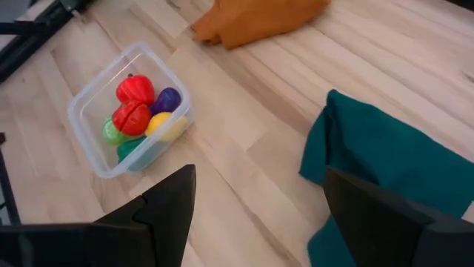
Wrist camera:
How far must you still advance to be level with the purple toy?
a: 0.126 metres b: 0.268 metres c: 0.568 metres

b

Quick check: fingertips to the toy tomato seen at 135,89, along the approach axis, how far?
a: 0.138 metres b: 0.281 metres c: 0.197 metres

b

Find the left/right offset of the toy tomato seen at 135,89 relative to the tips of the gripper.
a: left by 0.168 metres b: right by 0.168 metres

a

